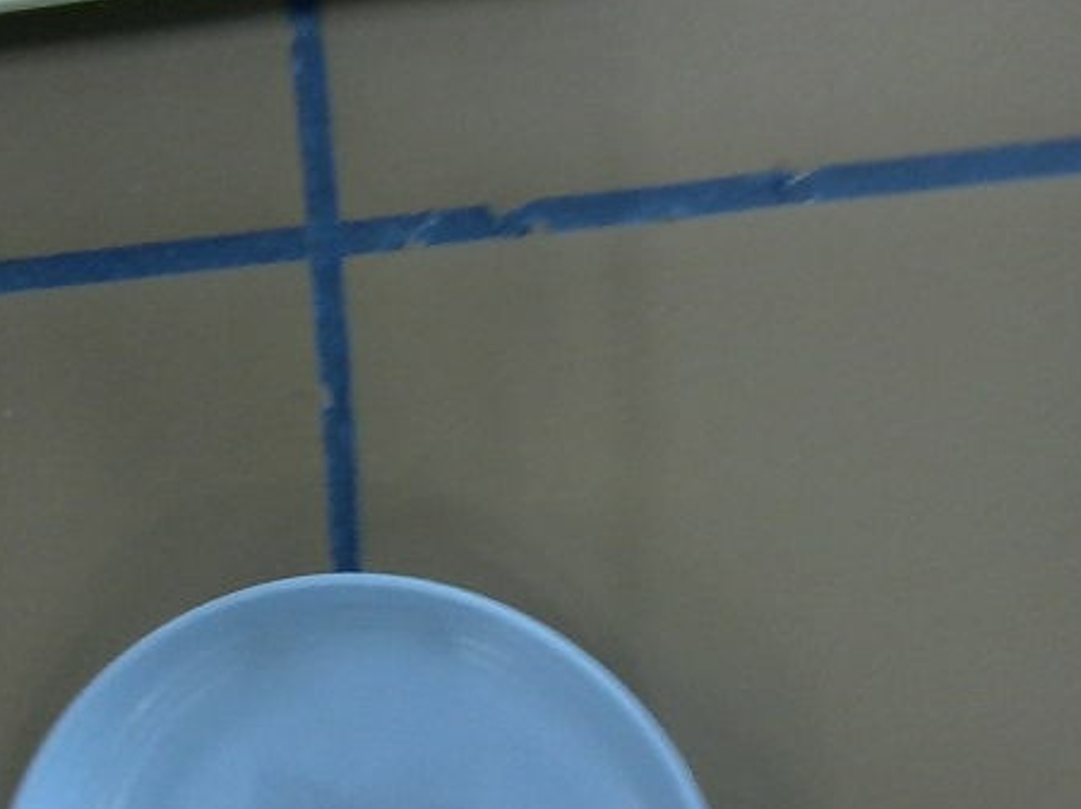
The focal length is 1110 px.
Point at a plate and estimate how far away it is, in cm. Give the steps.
Location: (399, 714)
Endpoints: (25, 775), (690, 775)
Apparent size = 690 - 25 = 665 px
Actual size ≈ 17.6 cm
Depth = focal length * actual size / apparent size = 1110 * 17.6 / 665 = 29.4 cm
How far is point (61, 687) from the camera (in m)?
0.323
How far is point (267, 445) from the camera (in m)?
0.318
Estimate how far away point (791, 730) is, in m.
0.304
